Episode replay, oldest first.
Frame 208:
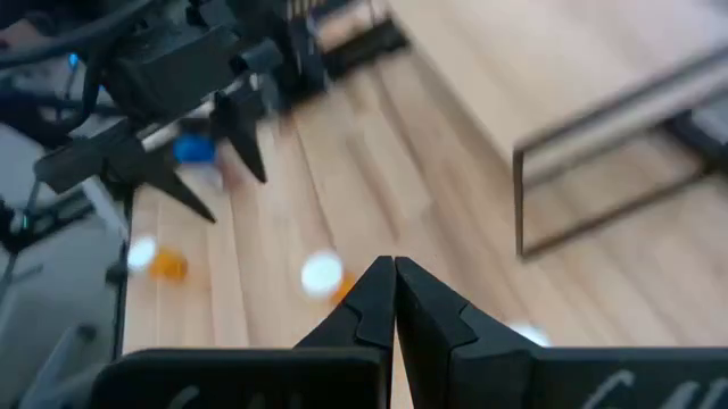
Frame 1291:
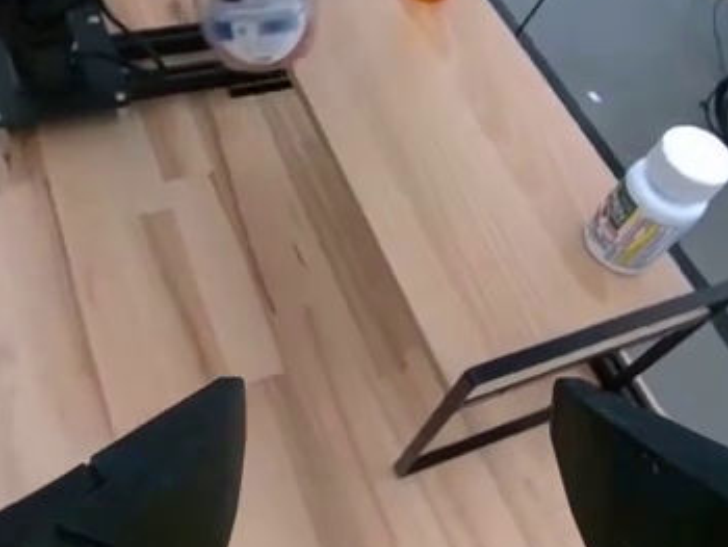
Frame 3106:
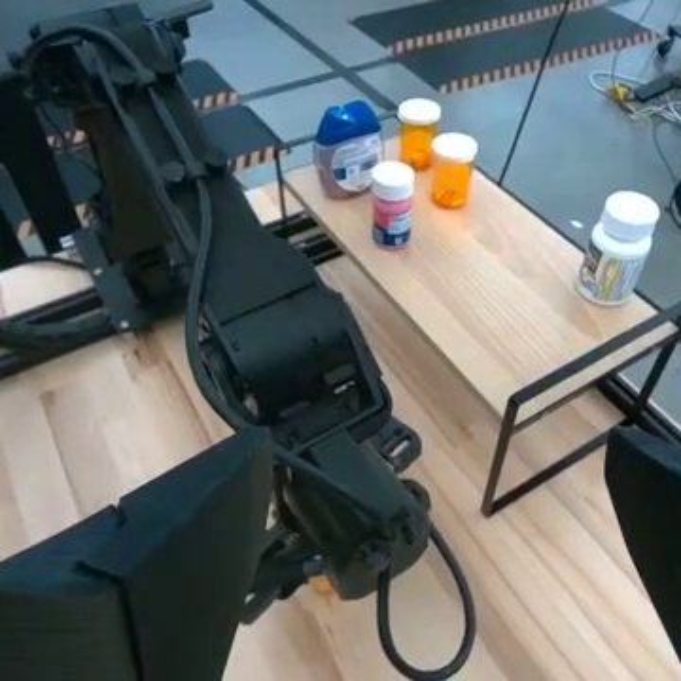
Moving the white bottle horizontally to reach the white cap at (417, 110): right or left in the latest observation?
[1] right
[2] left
2
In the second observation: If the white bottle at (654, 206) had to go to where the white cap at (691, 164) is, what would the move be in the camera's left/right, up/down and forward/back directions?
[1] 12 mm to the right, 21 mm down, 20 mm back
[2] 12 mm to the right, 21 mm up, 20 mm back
2
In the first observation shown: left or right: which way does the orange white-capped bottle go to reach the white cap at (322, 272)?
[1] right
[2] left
1
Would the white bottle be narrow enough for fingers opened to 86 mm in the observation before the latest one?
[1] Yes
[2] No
1
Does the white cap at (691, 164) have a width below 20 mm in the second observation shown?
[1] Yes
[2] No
2
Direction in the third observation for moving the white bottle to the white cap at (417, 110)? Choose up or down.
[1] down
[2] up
2
